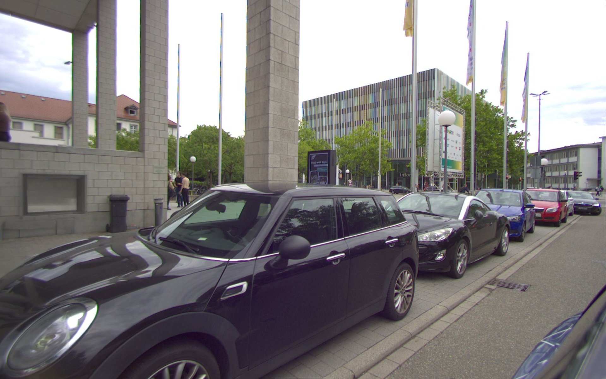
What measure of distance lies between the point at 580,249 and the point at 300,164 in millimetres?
7808

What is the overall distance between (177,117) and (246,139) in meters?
17.3

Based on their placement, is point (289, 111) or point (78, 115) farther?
point (78, 115)

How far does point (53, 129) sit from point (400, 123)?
73.3 meters

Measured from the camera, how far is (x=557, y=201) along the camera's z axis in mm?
12939

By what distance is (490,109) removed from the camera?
32393 millimetres

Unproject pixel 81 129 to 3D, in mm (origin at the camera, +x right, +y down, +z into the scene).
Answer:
(-11622, -2924, 16724)

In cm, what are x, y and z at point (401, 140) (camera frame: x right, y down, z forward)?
(2588, -1100, 7883)

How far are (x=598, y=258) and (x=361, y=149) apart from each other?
3587 cm

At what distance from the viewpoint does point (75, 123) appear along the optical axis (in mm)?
16556

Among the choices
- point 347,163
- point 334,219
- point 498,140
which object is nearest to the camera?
point 334,219

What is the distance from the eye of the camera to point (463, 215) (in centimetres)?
559

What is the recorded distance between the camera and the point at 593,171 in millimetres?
75262

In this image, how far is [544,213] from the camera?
12537 millimetres

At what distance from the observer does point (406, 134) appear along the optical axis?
78.0 m

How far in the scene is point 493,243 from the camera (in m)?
7.02

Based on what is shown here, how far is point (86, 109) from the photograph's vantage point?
16897 mm

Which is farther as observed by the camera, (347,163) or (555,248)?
(347,163)

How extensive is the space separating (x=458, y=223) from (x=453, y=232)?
0.38 m

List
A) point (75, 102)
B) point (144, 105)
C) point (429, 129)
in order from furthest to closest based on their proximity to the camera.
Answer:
point (75, 102), point (429, 129), point (144, 105)

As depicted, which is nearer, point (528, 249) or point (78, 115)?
point (528, 249)

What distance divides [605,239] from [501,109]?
26.9 metres

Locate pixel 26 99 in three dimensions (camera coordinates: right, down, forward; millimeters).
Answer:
(-50049, -15380, 57657)
